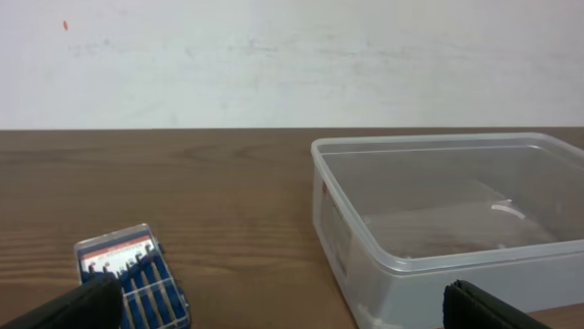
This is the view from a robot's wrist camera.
> Along the gripper's forward direction, how far do the fingertips have left to the blue drill-bit case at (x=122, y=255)?
18.4 centimeters along the approach axis.
> The gripper needs to line up with the blue drill-bit case; what side-to-side move does that take?
Around 15.7 centimeters left.
